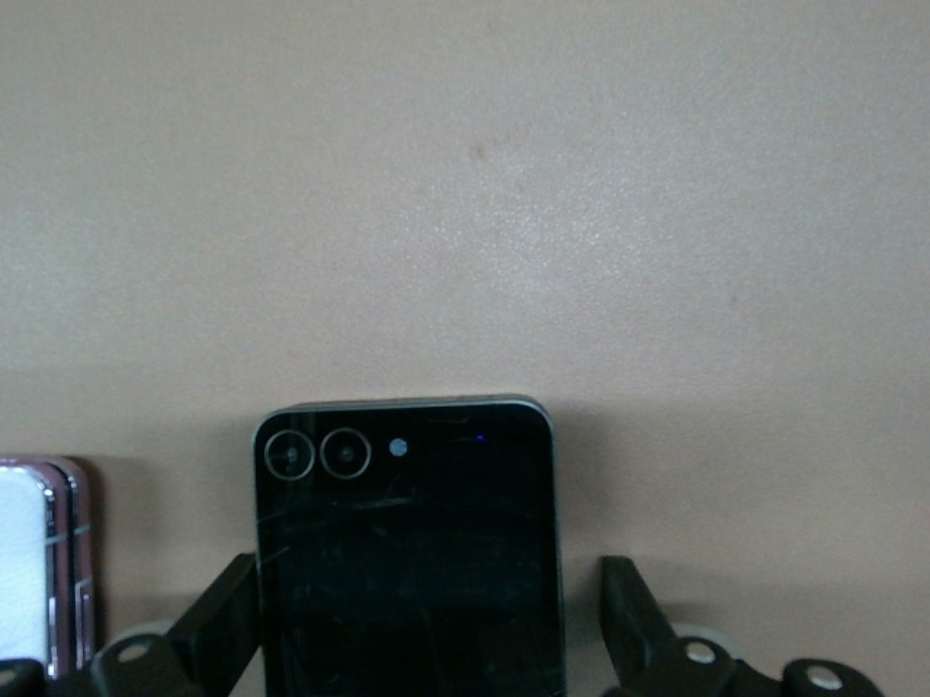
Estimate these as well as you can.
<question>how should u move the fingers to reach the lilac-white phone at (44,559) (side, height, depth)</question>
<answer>left 90 mm; up 17 mm; back 31 mm</answer>
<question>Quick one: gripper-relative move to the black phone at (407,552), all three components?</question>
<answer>left 4 mm; up 21 mm; back 35 mm</answer>
